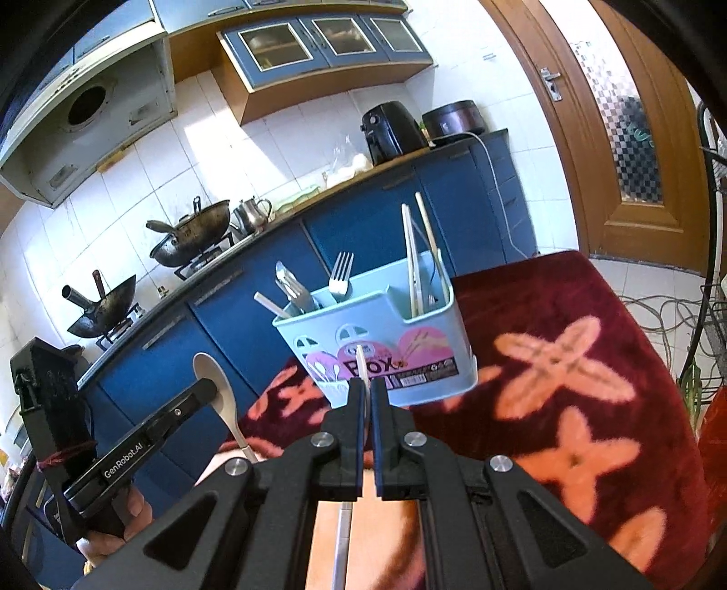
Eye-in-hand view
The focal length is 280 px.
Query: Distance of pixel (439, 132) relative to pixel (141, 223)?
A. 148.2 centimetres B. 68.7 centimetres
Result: A
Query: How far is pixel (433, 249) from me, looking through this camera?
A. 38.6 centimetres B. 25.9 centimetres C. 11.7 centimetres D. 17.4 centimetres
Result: B
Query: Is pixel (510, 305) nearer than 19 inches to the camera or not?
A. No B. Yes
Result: B
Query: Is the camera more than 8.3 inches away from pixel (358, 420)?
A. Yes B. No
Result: B
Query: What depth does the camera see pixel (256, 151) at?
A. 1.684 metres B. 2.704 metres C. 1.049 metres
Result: C
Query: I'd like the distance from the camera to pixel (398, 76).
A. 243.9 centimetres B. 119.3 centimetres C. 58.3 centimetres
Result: B
